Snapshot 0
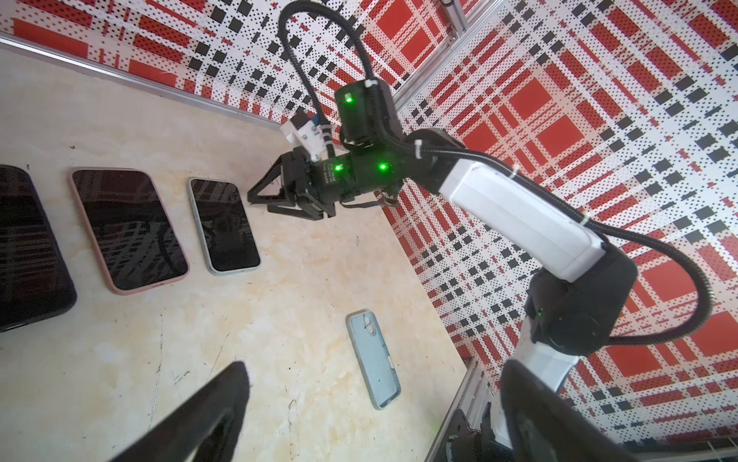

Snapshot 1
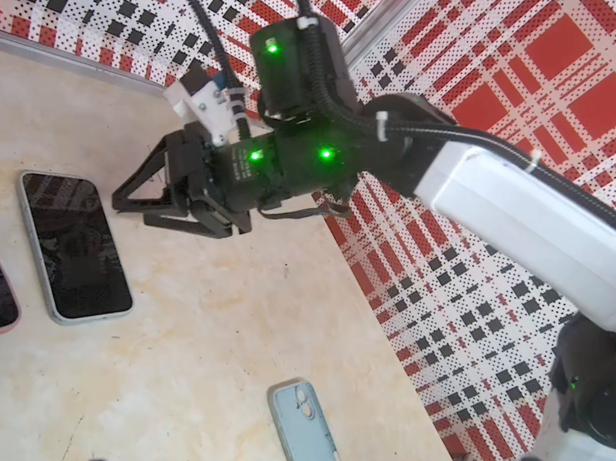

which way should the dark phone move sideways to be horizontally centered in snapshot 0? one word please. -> Right.
